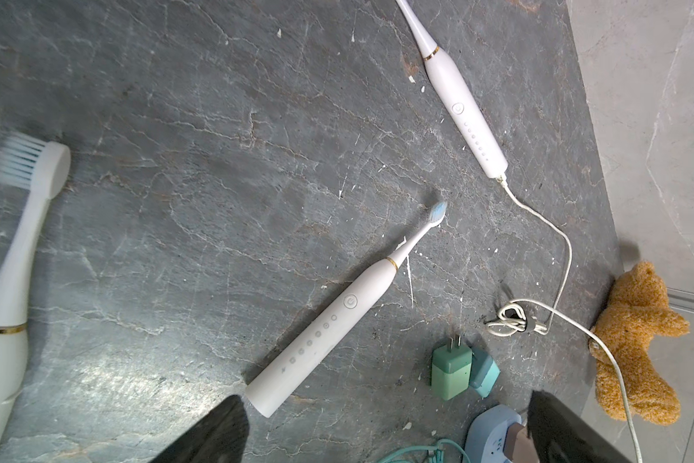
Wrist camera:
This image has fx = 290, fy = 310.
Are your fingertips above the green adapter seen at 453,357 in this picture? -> no
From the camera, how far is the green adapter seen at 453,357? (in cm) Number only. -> 30.8
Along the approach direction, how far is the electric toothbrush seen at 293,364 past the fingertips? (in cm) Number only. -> 8.2
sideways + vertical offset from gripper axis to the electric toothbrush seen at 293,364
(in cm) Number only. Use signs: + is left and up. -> [+6.5, -6.7]
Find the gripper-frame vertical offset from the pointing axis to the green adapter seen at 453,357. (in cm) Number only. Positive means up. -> -14.6
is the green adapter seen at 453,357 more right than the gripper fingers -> yes
